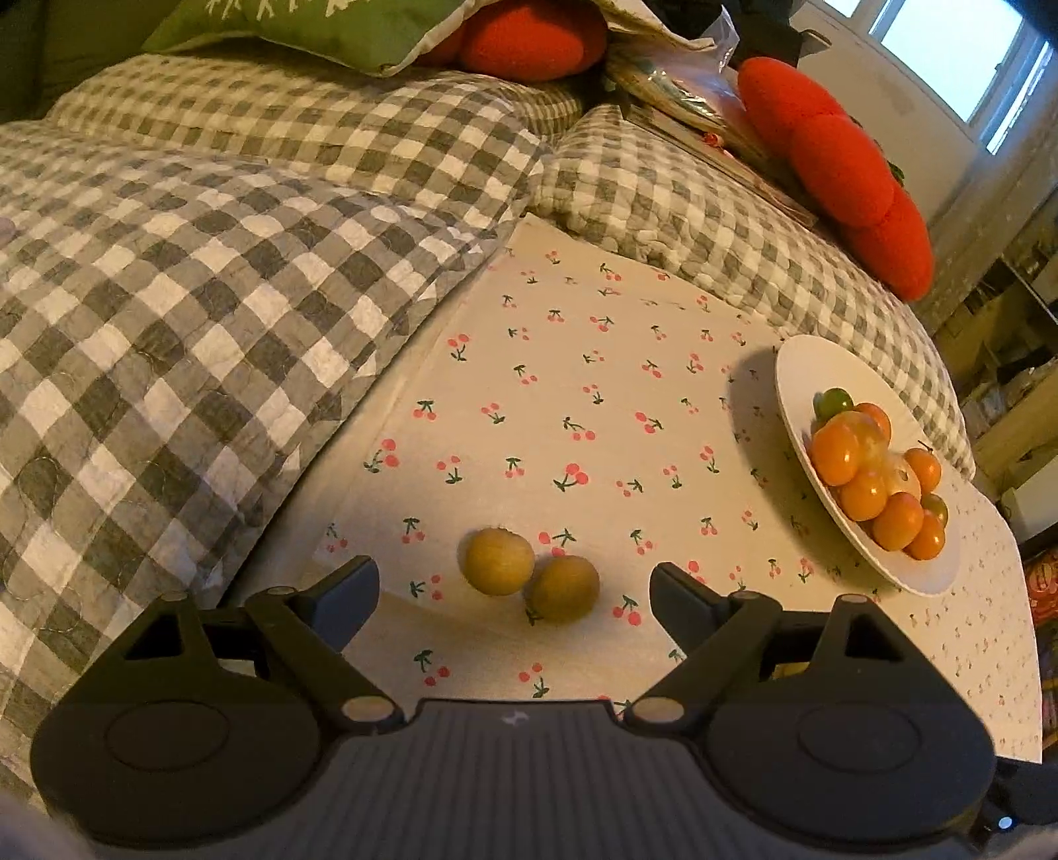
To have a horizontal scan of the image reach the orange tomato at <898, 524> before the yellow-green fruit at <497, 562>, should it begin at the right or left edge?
right
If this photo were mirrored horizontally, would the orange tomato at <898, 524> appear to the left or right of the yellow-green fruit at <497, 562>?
left
